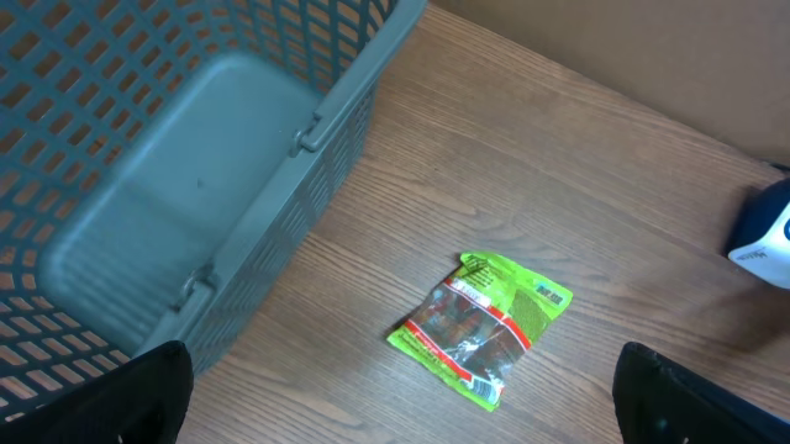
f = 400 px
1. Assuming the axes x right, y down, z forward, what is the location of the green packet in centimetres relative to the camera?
(10.1, 9.6, 44.3)
